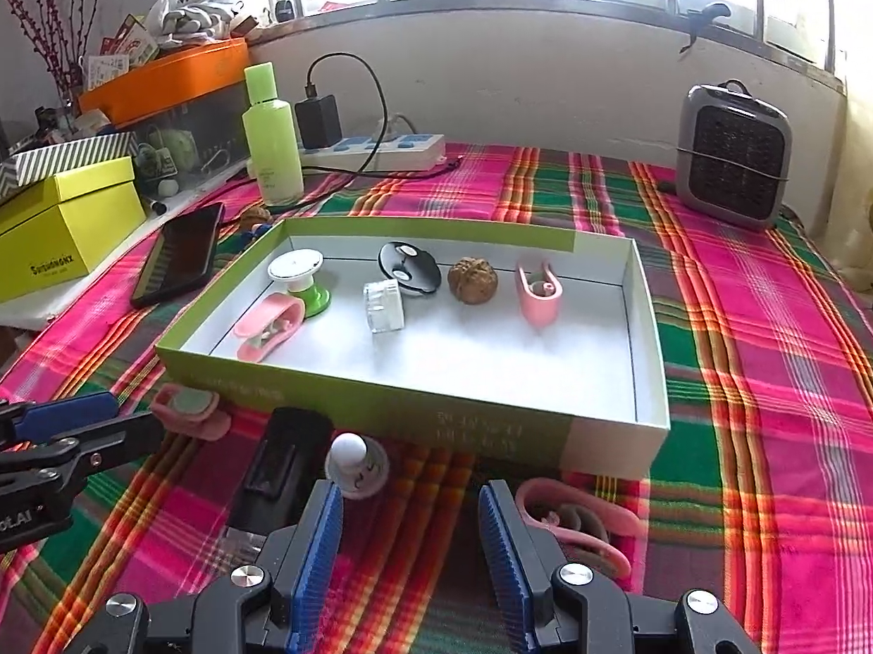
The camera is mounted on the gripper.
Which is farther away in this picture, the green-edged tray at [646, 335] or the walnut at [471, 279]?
walnut
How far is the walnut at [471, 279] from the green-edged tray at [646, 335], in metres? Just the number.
0.099
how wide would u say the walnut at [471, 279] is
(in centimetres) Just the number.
2.8
